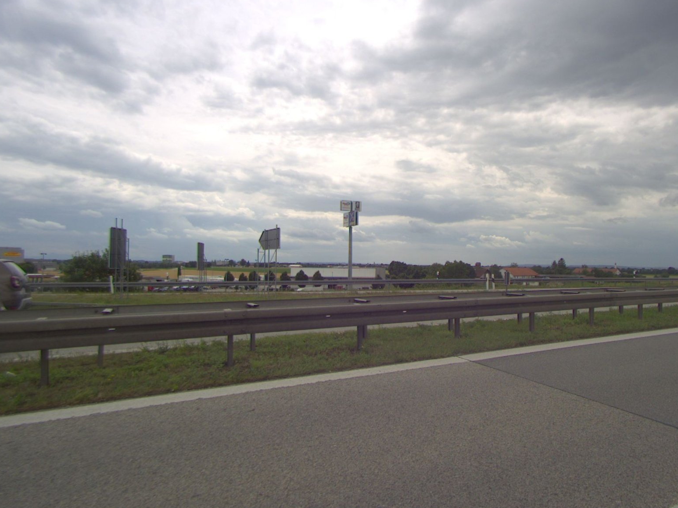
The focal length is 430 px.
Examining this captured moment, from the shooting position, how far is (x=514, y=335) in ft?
24.3

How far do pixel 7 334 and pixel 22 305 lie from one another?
8.36 feet

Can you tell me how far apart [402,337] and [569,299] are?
4.03 m

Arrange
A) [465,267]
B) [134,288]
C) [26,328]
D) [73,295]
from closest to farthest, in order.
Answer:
[26,328] < [73,295] < [134,288] < [465,267]

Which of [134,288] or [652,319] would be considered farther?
[652,319]

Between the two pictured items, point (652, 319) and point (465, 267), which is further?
point (465, 267)

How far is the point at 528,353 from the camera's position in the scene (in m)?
6.27

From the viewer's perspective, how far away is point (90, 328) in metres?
4.94

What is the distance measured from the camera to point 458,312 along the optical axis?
7.26 m

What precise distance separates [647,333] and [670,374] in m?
3.28

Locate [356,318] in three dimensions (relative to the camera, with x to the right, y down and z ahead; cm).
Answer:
(28, 91, 637)

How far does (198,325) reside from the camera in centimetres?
542

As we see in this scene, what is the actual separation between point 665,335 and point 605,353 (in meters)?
2.53

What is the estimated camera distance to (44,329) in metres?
4.81

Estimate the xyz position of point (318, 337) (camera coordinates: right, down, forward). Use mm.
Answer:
(-345, 1392, 7556)

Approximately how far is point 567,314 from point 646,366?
191 inches

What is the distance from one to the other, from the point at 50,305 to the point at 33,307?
107cm

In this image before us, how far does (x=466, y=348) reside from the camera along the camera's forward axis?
6.62 meters

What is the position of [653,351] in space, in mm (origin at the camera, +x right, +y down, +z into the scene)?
(5025, 1501, 6552)

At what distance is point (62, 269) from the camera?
44266 millimetres

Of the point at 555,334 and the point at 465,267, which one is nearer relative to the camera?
the point at 555,334

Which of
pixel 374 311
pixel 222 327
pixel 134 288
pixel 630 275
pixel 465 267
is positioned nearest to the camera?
pixel 222 327

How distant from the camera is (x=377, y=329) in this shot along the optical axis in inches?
322
